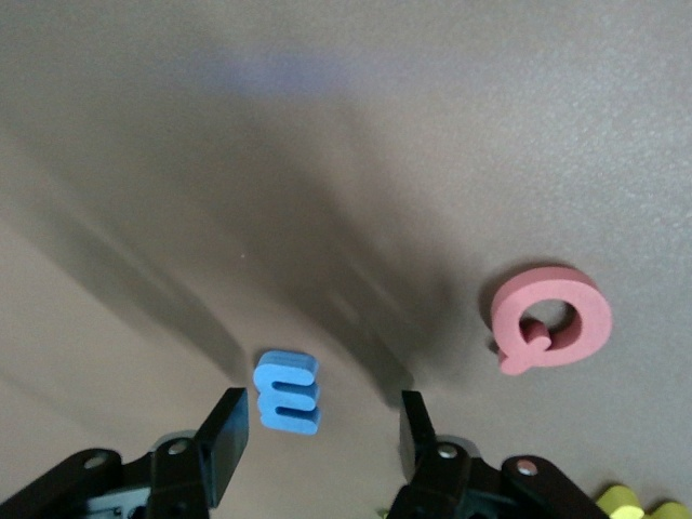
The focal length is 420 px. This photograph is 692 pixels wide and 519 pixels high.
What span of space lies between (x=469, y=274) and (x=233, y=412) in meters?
0.090

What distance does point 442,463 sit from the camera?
0.109 meters

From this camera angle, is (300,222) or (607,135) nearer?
(607,135)

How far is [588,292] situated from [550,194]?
2.9 cm

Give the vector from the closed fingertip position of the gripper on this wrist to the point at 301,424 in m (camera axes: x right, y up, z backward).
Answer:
(-0.009, -0.002, -0.003)

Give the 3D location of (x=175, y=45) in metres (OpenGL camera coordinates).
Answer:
(-0.046, 0.058, -0.110)

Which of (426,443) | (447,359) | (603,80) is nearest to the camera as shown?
(603,80)

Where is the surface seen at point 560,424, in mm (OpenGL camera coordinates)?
(76, -58, -150)

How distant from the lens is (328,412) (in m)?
0.171

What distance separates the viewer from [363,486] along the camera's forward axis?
0.628 ft

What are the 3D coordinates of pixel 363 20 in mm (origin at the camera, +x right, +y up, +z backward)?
(3, 58, -99)

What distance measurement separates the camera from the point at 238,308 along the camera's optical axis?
0.152 m

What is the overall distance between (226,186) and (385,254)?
0.174ft

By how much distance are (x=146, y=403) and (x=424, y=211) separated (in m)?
0.159

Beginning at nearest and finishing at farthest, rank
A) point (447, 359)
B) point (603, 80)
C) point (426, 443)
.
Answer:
point (603, 80), point (426, 443), point (447, 359)

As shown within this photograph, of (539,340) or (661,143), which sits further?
(539,340)

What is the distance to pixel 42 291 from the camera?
16.9 centimetres

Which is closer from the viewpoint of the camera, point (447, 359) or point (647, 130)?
point (647, 130)

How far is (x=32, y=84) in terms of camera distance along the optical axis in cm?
12.4

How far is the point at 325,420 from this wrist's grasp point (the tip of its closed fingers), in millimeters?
10

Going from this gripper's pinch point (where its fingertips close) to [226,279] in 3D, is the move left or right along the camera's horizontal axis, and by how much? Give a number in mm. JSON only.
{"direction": "left", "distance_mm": 33}

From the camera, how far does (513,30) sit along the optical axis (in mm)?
94

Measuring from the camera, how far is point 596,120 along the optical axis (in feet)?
0.328

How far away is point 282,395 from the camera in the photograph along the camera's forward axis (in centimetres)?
16.0

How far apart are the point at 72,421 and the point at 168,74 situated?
0.623 ft

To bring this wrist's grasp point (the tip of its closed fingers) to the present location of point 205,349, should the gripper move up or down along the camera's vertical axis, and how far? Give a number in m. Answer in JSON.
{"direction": "up", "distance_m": 0.028}

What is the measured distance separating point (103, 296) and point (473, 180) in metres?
0.144
